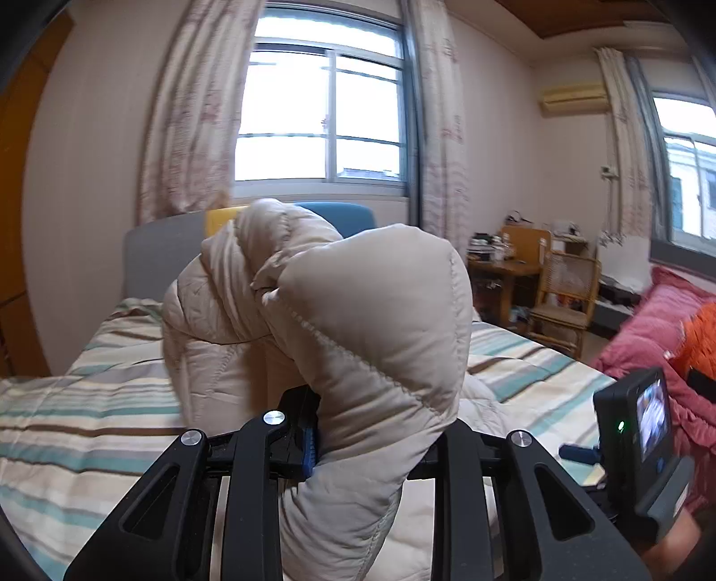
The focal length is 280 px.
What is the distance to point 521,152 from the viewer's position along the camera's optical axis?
6.604 ft

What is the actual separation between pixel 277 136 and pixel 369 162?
2.073 ft

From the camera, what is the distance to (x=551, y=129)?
6.665ft

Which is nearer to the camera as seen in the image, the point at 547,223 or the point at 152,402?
the point at 152,402

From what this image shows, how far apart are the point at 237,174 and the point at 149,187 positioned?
570mm

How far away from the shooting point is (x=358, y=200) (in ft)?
4.850

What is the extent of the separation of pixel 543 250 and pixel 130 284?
2.330 m

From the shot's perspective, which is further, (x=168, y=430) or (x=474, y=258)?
(x=474, y=258)

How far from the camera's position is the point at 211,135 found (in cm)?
91.9

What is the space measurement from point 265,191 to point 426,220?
2.940 ft

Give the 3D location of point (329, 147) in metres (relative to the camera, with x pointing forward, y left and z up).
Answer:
(1.381, 0.168, 0.848)

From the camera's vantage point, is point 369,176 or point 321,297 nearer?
point 321,297

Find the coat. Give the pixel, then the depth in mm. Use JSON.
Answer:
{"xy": [358, 322], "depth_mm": 73}

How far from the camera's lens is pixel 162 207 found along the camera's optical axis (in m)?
0.934

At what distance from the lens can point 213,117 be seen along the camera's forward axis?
89.0 cm

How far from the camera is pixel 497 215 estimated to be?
6.541ft

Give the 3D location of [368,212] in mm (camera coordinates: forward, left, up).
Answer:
(1283, -43, 415)

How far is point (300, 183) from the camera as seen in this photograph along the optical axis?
4.525ft
